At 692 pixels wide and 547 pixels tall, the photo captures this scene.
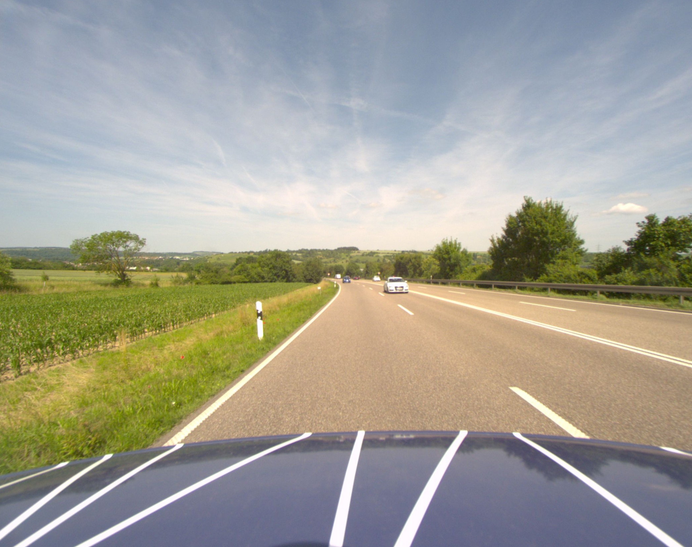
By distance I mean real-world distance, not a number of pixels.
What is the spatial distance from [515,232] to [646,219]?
1157 centimetres

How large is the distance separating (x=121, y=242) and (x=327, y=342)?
6632 cm

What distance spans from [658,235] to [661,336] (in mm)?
11833

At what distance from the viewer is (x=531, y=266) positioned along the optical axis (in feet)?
86.1

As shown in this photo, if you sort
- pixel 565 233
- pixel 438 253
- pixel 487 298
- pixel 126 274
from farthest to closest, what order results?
pixel 126 274 > pixel 438 253 > pixel 565 233 > pixel 487 298

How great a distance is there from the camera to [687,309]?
10.7m

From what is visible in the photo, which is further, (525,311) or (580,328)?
(525,311)

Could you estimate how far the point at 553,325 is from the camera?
9.03m

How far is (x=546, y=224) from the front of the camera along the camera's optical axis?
23.2 meters

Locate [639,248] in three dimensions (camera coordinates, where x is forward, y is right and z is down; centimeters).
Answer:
(1635, 1679, -139)

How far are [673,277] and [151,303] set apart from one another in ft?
110

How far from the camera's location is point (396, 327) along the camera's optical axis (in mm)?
9590

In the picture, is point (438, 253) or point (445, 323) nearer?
point (445, 323)

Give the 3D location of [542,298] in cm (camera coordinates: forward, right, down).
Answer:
(1836, 1243, 161)

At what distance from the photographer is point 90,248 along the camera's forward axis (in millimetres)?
58054

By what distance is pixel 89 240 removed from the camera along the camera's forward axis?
59.1 m

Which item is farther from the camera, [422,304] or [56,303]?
[56,303]

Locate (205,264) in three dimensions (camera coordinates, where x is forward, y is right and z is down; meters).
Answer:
(76.16, -33.89, -2.14)

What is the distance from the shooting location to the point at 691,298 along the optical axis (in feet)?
34.1

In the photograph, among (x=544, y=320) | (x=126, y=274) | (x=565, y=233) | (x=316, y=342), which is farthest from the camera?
(x=126, y=274)

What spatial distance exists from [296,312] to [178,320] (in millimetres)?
6219

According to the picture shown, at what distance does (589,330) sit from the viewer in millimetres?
8244

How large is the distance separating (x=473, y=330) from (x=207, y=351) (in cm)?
709
